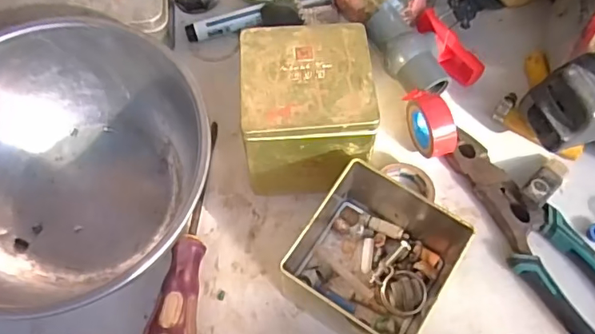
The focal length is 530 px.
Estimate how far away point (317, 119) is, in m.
0.325
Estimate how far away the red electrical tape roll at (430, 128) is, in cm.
39.4
